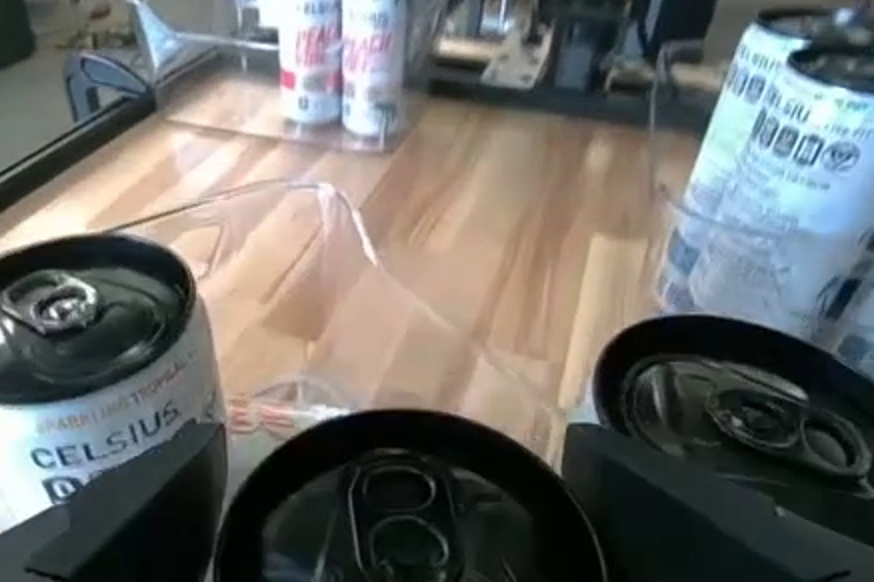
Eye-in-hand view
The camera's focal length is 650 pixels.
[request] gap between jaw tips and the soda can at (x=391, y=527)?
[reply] about 0.012 metres
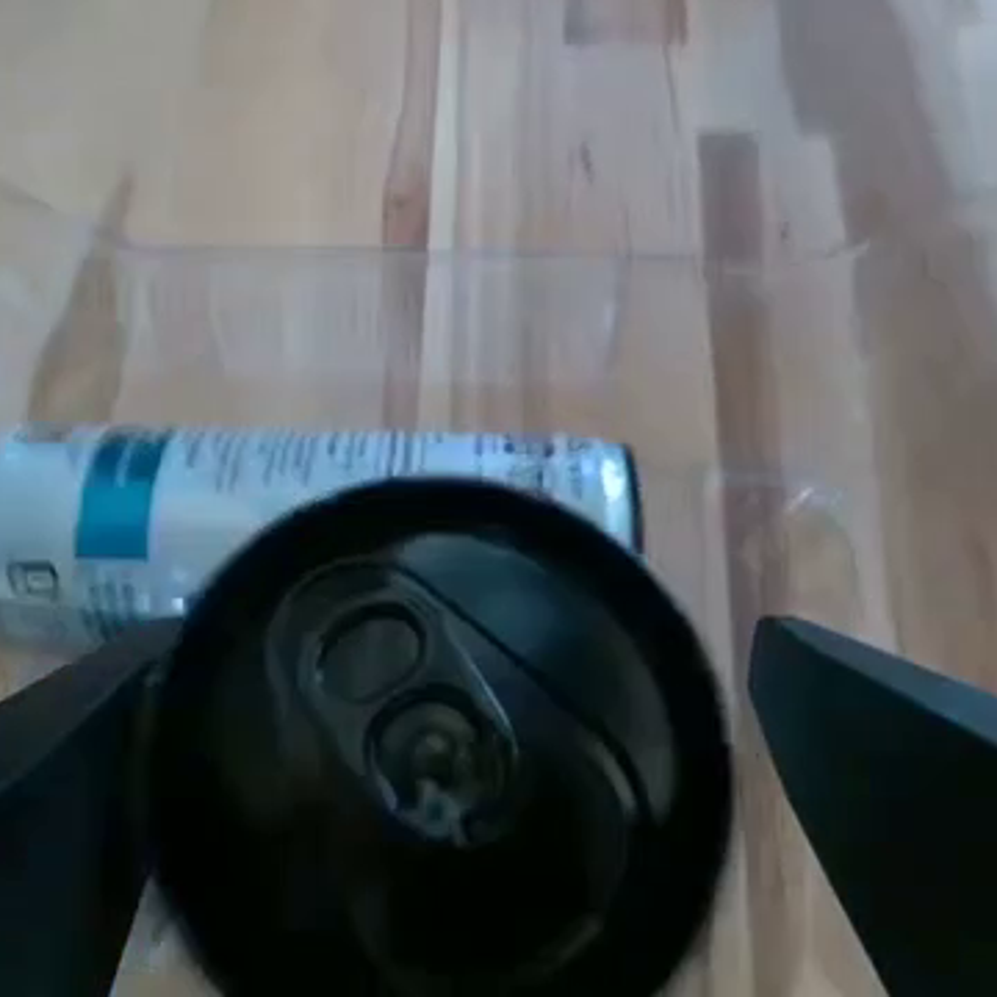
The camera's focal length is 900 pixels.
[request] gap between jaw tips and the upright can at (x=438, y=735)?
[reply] about 0.029 metres
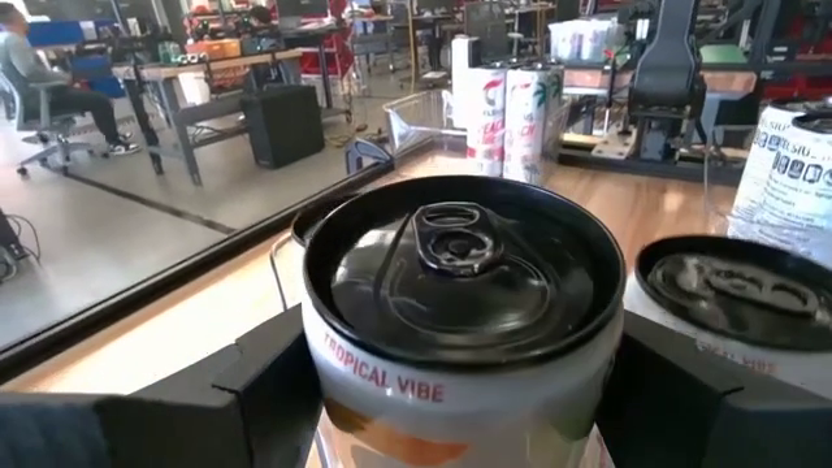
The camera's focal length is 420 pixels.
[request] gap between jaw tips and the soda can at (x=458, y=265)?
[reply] about 0.034 metres
